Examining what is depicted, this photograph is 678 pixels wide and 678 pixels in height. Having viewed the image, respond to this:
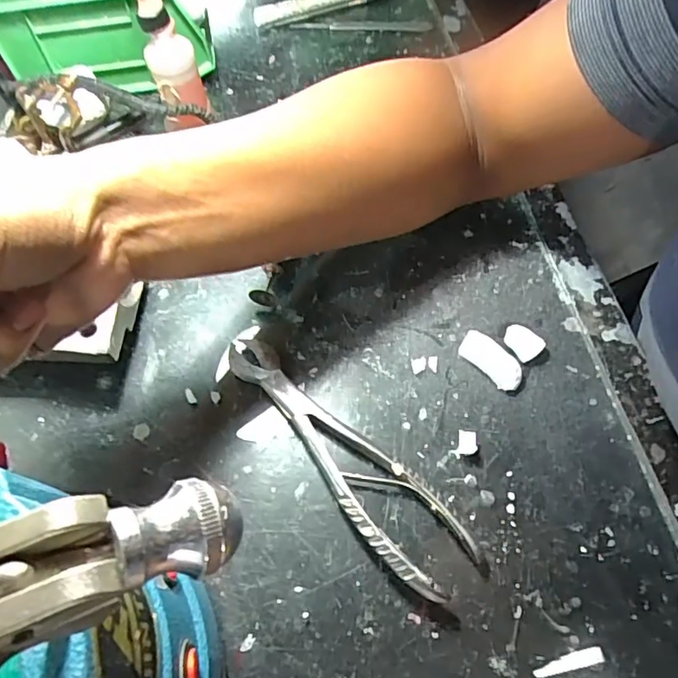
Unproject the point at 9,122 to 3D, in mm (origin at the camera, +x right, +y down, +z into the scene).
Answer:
(-283, -186, 476)

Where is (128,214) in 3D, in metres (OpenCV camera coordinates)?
(-0.096, -0.056, 0.252)

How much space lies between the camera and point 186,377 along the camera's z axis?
1.209 ft

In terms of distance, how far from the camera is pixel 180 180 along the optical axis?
265 mm

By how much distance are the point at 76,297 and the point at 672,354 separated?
0.996 ft

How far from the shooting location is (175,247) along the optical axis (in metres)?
0.27

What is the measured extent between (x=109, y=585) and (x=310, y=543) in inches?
8.22

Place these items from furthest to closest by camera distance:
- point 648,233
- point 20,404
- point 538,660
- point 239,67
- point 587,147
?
1. point 648,233
2. point 239,67
3. point 20,404
4. point 587,147
5. point 538,660

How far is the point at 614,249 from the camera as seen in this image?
1.31 metres

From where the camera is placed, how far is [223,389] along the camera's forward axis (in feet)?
1.20

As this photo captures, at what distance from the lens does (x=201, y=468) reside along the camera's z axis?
0.34 m

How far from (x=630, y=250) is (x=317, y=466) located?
123.9 cm

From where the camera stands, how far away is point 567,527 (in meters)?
0.32

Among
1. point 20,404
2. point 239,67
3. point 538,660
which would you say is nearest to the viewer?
point 538,660

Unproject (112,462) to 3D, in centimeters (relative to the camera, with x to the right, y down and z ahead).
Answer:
(-14.0, 7.6, 34.4)

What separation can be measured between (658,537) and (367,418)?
0.592 feet

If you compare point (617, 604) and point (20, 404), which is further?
point (20, 404)

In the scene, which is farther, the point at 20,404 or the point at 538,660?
the point at 20,404

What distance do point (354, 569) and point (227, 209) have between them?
208 millimetres

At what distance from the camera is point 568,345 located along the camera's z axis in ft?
1.23

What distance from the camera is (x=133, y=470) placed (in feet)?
1.12

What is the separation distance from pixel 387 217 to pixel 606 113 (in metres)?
0.13
